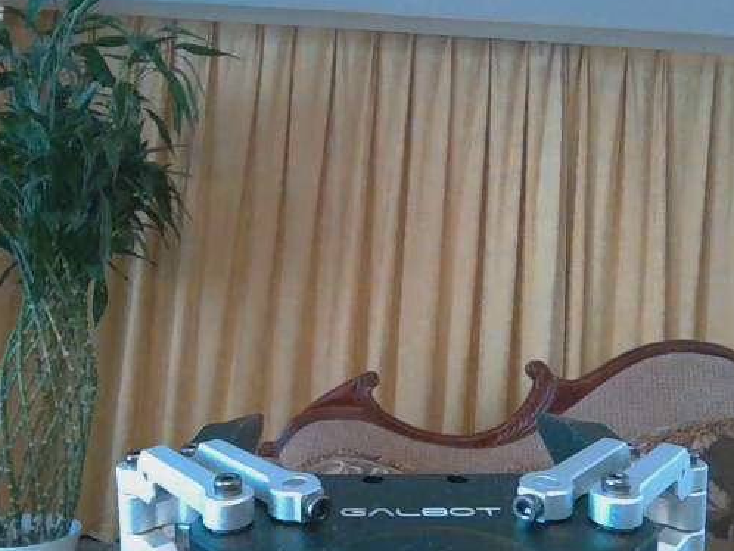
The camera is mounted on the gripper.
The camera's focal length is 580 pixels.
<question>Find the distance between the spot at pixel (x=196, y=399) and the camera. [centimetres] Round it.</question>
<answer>247 centimetres.</answer>
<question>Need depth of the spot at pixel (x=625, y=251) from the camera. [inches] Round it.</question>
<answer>99 inches.</answer>
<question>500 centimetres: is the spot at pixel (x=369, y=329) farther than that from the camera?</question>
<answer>No.</answer>
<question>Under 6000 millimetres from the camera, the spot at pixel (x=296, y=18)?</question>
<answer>Yes.</answer>
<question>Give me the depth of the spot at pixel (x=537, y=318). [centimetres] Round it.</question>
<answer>241 centimetres.</answer>
